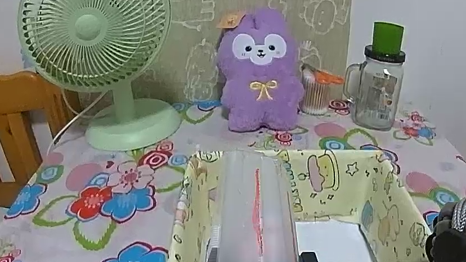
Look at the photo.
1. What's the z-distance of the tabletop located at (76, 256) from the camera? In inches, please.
Roughly 13 in from the viewpoint.
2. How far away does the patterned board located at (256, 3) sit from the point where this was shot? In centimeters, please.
I'd estimate 59 cm.
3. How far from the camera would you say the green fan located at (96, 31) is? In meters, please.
Estimated at 0.37 m.
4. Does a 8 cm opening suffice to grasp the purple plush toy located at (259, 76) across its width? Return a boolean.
false
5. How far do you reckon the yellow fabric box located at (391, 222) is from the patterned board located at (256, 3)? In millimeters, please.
It's about 479 mm.
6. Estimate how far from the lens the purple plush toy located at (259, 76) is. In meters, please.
I'd say 0.54 m.
